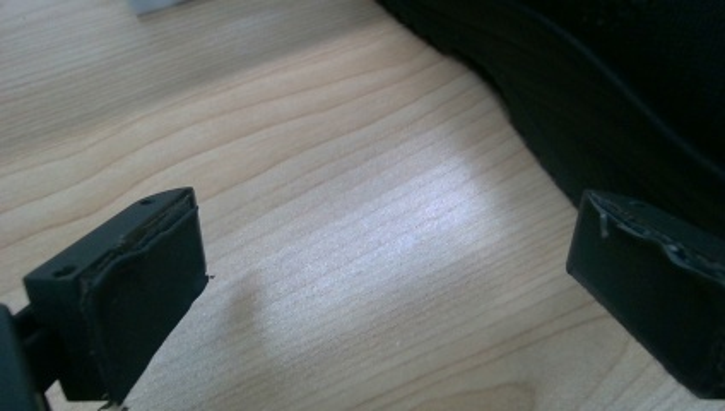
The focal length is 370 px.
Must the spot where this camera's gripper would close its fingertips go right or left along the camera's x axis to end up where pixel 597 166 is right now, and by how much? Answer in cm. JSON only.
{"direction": "right", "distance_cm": 5.5}

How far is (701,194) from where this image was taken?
8.1 centimetres

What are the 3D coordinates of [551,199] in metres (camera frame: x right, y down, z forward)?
(0.067, -0.002, 0.131)

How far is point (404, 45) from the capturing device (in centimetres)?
16.4

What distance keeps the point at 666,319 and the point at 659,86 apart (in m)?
0.063

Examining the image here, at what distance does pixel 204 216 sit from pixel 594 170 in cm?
12.1

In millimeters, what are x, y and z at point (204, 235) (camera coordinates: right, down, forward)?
(-52, 10, 122)

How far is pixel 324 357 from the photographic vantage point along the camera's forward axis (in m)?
0.106

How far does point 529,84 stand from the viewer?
0.425ft

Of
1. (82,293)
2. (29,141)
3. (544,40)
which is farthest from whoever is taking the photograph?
(29,141)

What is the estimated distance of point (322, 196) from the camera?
0.425 ft

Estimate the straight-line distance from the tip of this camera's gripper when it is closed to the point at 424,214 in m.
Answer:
0.020

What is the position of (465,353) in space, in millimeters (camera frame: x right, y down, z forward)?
(30, 43, 108)

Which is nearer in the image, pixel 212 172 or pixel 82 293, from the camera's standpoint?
pixel 82 293

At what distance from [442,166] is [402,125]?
0.023 metres

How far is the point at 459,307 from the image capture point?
114 mm

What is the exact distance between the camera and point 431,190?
132 mm

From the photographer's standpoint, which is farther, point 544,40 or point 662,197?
point 544,40

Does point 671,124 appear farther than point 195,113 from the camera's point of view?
No

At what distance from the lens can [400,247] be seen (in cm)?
12.2

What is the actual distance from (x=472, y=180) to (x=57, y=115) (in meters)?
0.160

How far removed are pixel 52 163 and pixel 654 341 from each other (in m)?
0.182

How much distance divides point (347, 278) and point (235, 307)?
0.115 ft

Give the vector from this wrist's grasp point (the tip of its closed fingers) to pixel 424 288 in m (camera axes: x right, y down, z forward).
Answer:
(0.010, 0.024, 0.005)

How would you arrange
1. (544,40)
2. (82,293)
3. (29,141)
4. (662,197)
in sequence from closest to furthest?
(82,293) → (662,197) → (544,40) → (29,141)

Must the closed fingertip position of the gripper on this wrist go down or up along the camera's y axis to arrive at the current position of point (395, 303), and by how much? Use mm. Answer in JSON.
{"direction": "down", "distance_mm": 28}

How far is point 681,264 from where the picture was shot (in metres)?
0.061
